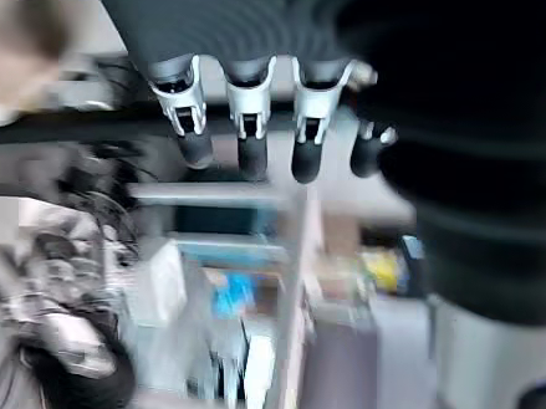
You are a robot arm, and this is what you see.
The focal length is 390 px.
Comparing how far the point at [173, 36] and the point at [535, 372] are from the camera, the farther is the point at [535, 372].
The Euclidean distance from the point at [476, 286] to the point at [166, 271] measures 49.0 in.
The point at [362, 118] has a depth from the camera of 2.9 in.
Seen from the camera, the point at [476, 286] lies at a depth of 4.5 in.
Between the point at [203, 54] and the point at [166, 271], the one that comes first in depth is the point at [203, 54].
The point at [476, 214] sits 3.1 in from the camera.
The vector from the point at [203, 54] to the point at [173, 36] has a length of 0.3 in.
